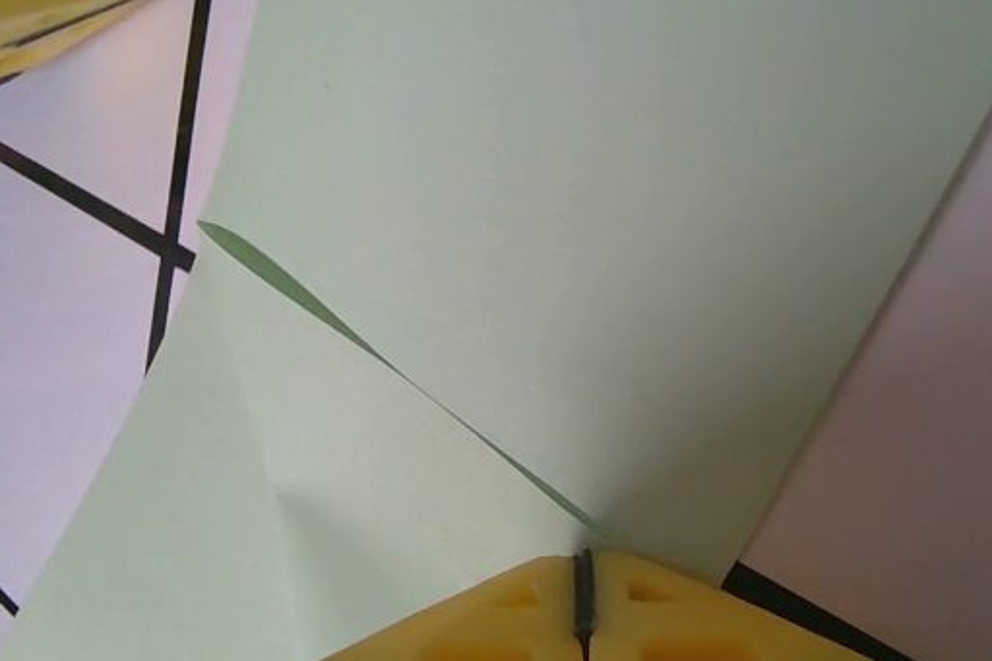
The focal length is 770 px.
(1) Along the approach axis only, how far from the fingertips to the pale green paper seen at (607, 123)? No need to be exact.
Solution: About 0.02 metres.
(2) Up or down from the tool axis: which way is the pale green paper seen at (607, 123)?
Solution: Up.
